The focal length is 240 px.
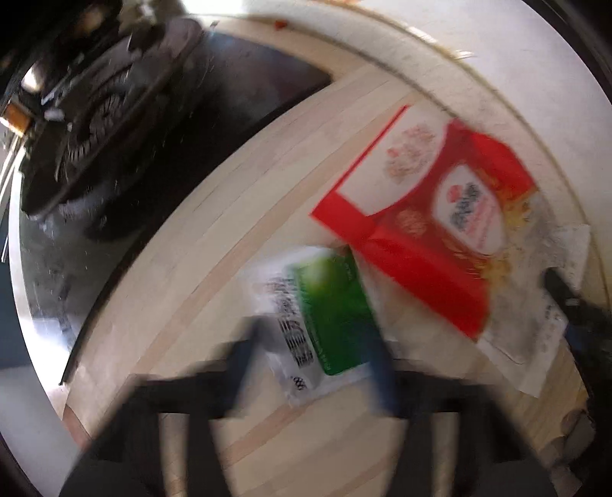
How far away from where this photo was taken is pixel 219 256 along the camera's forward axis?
4.62 inches

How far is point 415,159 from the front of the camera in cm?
12.2

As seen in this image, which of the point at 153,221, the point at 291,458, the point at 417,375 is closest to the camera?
the point at 417,375

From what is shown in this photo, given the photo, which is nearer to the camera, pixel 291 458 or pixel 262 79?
pixel 291 458

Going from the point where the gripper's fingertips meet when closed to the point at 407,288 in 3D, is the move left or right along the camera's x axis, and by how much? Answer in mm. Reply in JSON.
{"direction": "right", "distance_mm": 54}

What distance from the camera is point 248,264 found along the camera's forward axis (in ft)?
0.381

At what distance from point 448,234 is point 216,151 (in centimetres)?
14.8

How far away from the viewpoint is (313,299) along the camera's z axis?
0.349 ft

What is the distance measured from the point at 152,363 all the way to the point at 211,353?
0.148 feet

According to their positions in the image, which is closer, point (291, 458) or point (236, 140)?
point (291, 458)

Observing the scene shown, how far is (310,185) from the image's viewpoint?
123mm

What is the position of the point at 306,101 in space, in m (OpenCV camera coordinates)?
(0.003, -0.108, 0.135)

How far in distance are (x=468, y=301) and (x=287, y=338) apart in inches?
3.93

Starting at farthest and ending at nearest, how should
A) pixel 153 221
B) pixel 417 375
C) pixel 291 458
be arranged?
pixel 153 221 > pixel 291 458 > pixel 417 375

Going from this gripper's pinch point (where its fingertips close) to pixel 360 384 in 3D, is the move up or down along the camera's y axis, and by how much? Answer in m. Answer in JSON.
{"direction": "down", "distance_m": 0.031}

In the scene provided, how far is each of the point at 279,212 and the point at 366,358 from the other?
0.082m

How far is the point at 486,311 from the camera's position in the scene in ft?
0.337

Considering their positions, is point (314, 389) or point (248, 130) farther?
point (248, 130)

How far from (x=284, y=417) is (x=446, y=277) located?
115mm

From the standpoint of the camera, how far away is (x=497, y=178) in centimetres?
11.2

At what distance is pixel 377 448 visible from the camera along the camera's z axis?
3.87 inches

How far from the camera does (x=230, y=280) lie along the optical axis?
4.54 inches

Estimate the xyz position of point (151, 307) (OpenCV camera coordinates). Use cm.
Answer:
(-8.9, 2.9, 11.5)

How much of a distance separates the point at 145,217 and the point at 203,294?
2.68 inches

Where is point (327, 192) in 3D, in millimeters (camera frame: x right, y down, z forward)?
(14, -36, 123)

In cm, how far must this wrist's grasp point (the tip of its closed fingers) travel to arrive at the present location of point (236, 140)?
11.7

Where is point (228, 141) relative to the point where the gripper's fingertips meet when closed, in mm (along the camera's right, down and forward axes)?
(-48, -110, 1)
